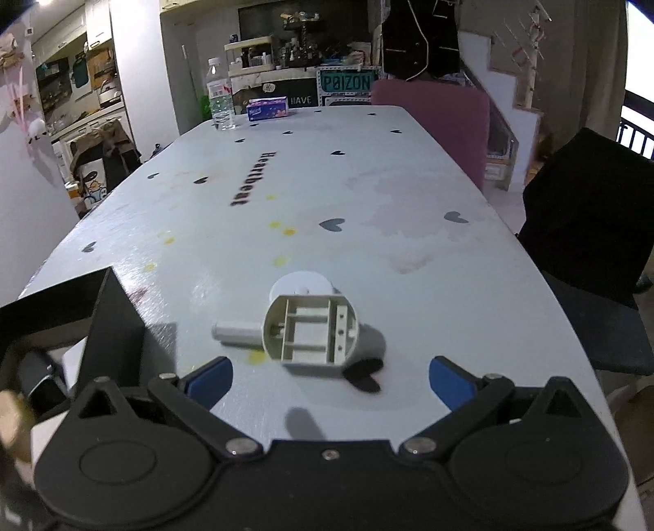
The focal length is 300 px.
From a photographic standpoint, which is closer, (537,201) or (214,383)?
(214,383)

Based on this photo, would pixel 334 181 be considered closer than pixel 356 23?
Yes

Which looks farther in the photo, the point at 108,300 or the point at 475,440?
the point at 108,300

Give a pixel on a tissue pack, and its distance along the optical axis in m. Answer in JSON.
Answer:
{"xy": [268, 109], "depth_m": 0.770}

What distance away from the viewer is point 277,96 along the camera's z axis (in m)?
1.69

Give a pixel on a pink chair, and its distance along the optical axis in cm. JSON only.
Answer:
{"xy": [437, 119], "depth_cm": 147.4}

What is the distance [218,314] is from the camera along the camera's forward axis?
0.807ft

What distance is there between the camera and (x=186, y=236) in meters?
0.34

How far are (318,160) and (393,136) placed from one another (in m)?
0.22

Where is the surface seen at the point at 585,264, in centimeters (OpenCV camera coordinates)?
(73.0, -5.6, 65.6)

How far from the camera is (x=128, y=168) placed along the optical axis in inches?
51.07

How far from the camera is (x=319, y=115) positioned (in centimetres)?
78.1

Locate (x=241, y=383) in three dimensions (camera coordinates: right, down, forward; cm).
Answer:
(-6.4, 7.0, 19.7)

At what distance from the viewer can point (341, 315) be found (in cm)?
20.4

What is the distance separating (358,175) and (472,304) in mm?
282

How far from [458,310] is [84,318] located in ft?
1.09

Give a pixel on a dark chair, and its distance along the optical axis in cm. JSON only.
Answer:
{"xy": [593, 245], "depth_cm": 62.0}

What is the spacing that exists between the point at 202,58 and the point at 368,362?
8.637 ft

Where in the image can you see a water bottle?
(221, 100)

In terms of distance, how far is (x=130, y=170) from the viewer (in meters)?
1.32

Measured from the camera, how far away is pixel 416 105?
4.753 feet
